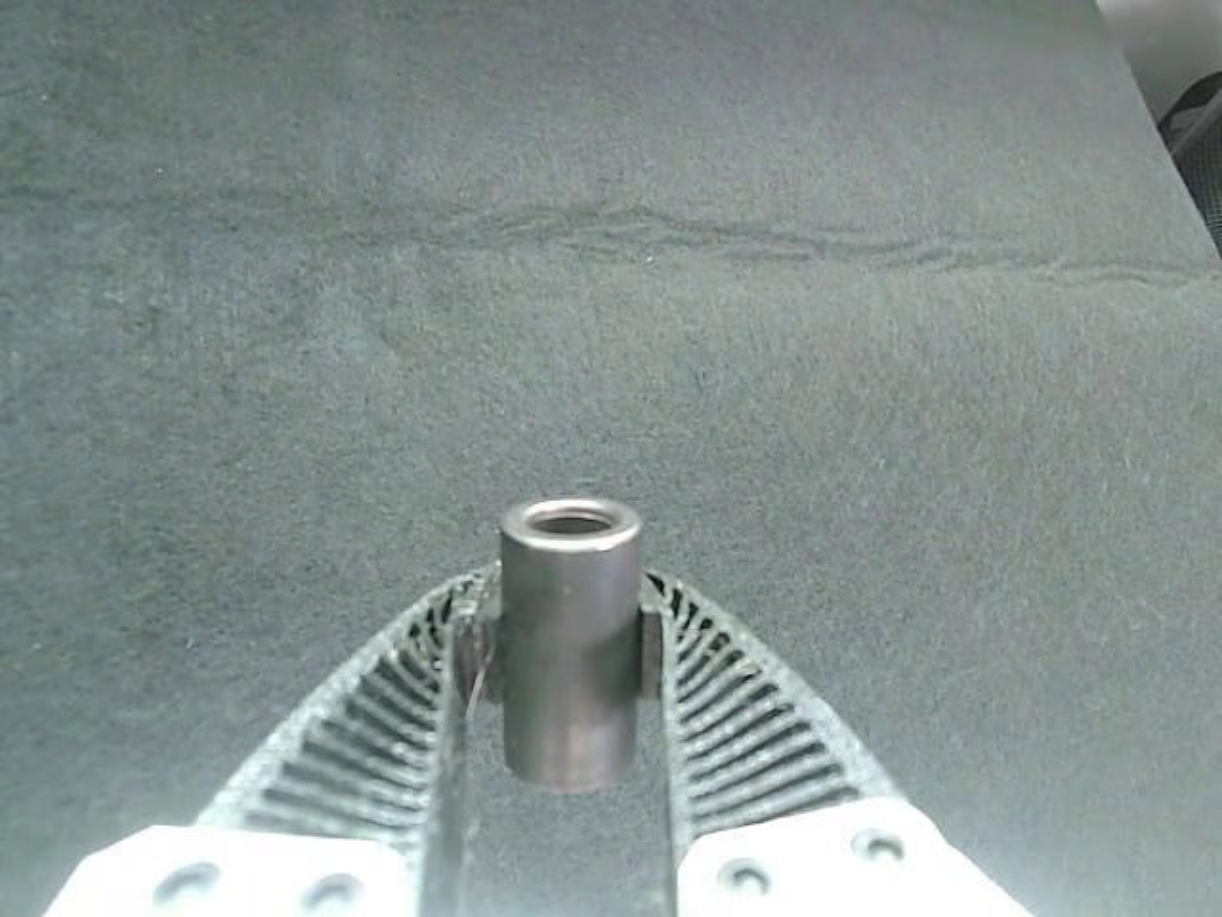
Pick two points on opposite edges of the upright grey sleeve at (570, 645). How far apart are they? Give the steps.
Physical span ≈ 2.0 cm
Opposite edges: (495, 645), (640, 645)
Span in the image = 640 - 495 = 145 px
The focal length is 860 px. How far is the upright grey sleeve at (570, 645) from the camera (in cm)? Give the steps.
Depth = focal length * physical span / span in the image = 860 * 2.0 / 145 = 11.9 cm
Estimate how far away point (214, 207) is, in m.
0.208
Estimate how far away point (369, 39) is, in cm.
24.4
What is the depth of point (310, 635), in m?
0.184
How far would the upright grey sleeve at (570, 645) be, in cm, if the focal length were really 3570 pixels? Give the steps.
Depth = focal length * physical span / span in the image = 3570 * 2.0 / 145 = 49.2 cm
